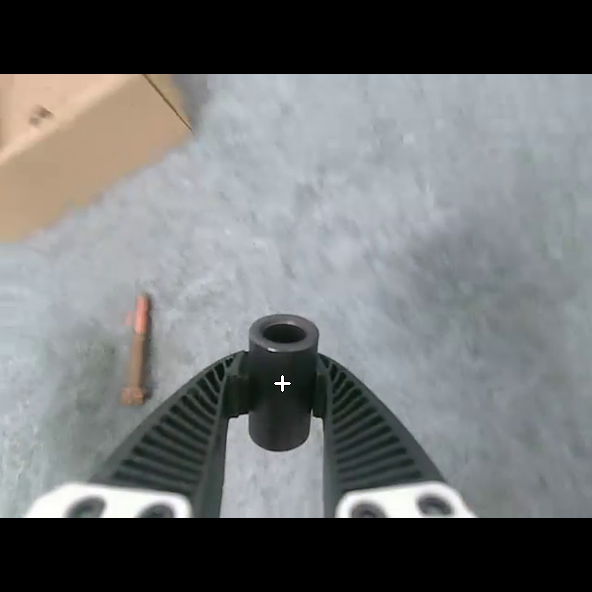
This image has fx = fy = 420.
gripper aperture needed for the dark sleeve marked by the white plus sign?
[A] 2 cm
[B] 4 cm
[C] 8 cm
[A] 2 cm

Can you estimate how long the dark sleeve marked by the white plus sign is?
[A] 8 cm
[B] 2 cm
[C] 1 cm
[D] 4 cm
[D] 4 cm

